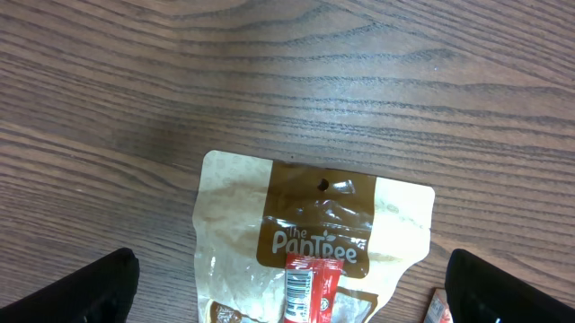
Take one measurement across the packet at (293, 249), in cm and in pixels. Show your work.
True span ≈ 13.9 cm
Endpoints: (196, 234), (407, 267)
Span in pixels = sqrt((407 - 196)^2 + (267 - 234)^2) = 214 px
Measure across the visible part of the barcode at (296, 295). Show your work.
True span ≈ 1.4 cm
Endpoints: (286, 295), (310, 296)
Span in pixels = sqrt((310 - 286)^2 + (296 - 295)^2) = 24 px
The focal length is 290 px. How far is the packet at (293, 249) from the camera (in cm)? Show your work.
Depth = focal length * true span / span in pixels = 290 * 13.9 / 214 = 18.8 cm
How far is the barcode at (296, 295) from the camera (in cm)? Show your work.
Depth = focal length * true span / span in pixels = 290 * 1.4 / 24 = 16.9 cm
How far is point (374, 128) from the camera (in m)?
0.190
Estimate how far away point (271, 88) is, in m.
0.181
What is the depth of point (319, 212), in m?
0.182
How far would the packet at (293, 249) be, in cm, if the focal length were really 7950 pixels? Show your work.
Depth = focal length * true span / span in pixels = 7950 * 13.9 / 214 = 516.4 cm
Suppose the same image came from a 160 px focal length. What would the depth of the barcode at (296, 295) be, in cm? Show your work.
Depth = focal length * true span / span in pixels = 160 * 1.4 / 24 = 9.3 cm
